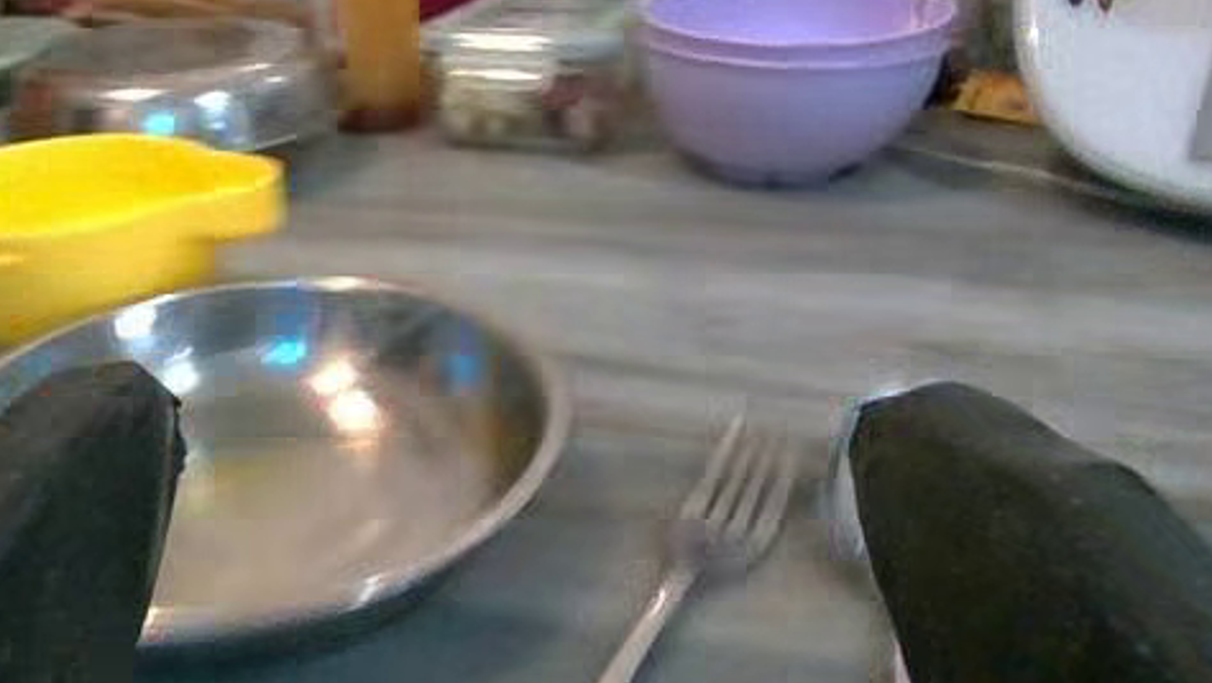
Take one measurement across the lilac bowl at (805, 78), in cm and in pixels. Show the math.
Real span ~ 12.3 cm
Edge pixels: (645, 78), (934, 78)
Apparent span = 934 - 645 = 289 px
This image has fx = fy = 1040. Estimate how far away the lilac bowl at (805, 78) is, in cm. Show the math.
Depth = focal length * real span / apparent span = 1040 * 12.3 / 289 = 44.3 cm
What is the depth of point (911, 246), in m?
0.416
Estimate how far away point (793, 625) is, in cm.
22.5
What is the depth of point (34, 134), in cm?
48.5
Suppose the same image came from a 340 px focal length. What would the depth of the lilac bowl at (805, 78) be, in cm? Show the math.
Depth = focal length * real span / apparent span = 340 * 12.3 / 289 = 14.5 cm
